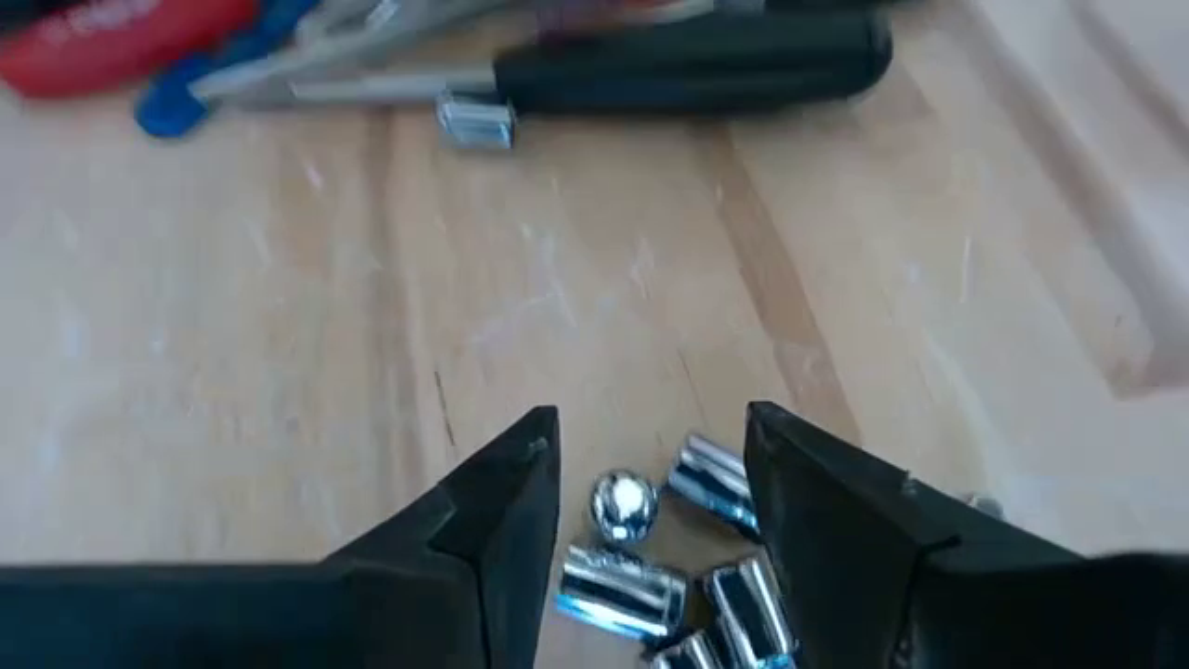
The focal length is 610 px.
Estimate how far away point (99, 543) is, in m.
0.133
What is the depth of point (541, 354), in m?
0.158
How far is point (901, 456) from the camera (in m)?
0.151
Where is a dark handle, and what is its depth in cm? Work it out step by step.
Location: (719, 64)
Edges: (496, 74), (889, 57)
Size in the image = √((889 - 496)² + (74 - 57)²) = 393 px
True size ≈ 11.4 cm
Distance from the camera = focal length × true size / size in the image = 610 × 11.4 / 393 = 17.7 cm
